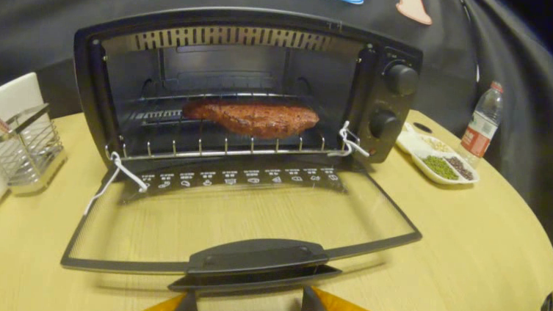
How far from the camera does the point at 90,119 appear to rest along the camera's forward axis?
0.19 m

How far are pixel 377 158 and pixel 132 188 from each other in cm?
31.4

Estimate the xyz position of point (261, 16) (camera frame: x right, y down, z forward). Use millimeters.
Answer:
(-7, -136, 167)

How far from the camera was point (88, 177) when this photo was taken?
0.774 ft

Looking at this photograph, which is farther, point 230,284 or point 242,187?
point 242,187

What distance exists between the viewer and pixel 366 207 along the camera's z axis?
24.9 centimetres

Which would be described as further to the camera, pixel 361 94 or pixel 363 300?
pixel 361 94

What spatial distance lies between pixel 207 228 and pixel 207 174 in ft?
0.27

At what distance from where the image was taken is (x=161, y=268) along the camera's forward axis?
0.401ft

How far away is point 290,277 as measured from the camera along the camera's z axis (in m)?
0.14

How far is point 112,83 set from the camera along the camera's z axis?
0.19 meters

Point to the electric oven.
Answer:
[242,90]

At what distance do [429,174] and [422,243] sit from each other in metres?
0.16

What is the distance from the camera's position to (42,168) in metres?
0.21

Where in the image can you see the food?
(251, 118)

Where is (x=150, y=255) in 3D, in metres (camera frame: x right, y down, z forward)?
(-0.106, 0.095, 0.161)

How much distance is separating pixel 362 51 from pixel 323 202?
0.19m

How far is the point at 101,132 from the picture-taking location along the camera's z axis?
202 millimetres

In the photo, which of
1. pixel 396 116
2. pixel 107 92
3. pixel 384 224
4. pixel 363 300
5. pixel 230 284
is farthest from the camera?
pixel 396 116
